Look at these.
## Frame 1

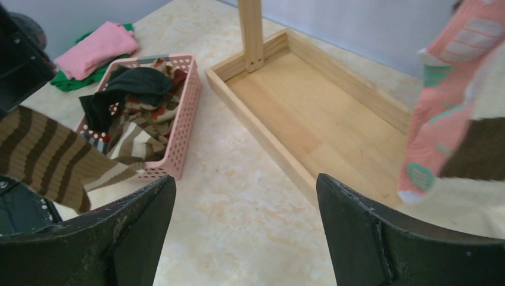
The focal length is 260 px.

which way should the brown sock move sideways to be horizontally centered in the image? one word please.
right
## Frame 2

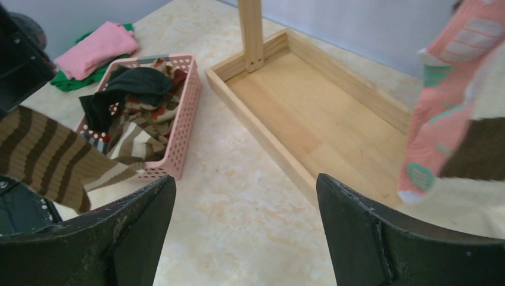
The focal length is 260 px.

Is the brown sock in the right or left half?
left
